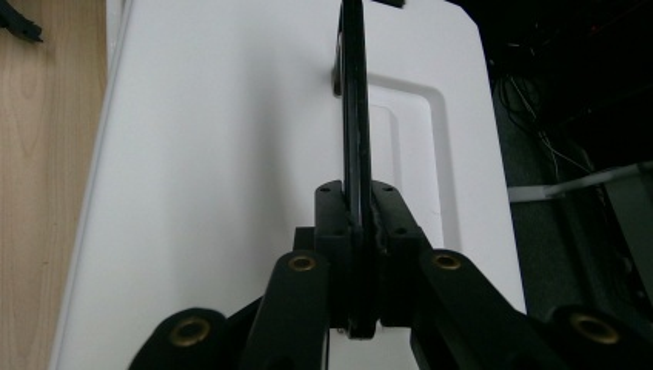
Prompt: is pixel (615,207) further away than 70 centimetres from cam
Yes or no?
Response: yes

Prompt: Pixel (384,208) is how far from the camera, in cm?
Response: 9.1 centimetres

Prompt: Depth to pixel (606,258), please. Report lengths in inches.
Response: 63.0 inches

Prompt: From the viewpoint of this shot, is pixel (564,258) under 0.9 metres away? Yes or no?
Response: no

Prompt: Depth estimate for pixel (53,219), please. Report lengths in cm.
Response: 24.9 centimetres

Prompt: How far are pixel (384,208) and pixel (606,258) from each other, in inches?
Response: 80.6 inches

